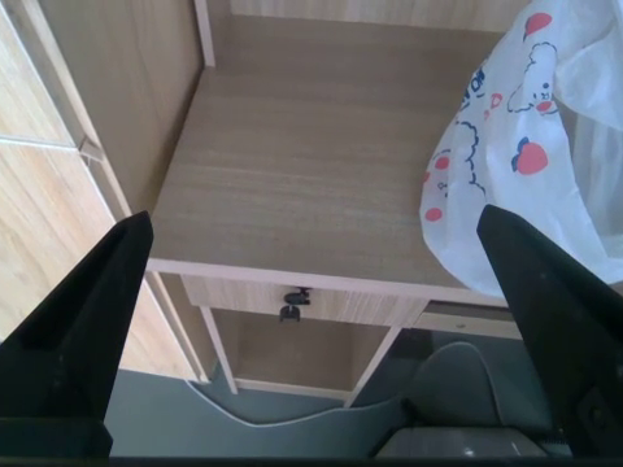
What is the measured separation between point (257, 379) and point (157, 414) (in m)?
0.288

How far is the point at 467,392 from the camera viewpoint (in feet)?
3.653

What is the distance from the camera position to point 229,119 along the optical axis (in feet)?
1.873

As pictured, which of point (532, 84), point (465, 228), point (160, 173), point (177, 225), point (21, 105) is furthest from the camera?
point (160, 173)

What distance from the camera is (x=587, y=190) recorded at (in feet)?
1.722

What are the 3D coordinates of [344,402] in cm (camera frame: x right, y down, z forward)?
(7.8, 41.9, 107.1)

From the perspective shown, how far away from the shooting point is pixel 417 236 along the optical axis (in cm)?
48.7

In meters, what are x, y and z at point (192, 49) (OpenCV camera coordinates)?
(-0.165, -0.253, 0.586)

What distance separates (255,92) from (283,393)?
2.510 feet

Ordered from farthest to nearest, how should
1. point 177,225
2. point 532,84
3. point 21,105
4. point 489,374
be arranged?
point 489,374
point 177,225
point 532,84
point 21,105

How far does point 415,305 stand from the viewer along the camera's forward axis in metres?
0.530

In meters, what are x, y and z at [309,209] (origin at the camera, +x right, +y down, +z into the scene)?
(-0.004, -0.027, 0.495)

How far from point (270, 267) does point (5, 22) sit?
0.297 metres

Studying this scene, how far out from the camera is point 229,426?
102.9cm

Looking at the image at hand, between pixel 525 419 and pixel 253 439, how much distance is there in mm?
659

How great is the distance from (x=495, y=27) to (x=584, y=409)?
2.546 ft

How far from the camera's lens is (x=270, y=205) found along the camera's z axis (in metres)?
0.494

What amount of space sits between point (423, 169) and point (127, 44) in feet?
1.189

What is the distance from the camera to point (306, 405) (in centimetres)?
106.7

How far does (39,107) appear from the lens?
0.336m

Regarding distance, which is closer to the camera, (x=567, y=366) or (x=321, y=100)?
(x=567, y=366)

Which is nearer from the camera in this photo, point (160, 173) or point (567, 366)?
point (567, 366)
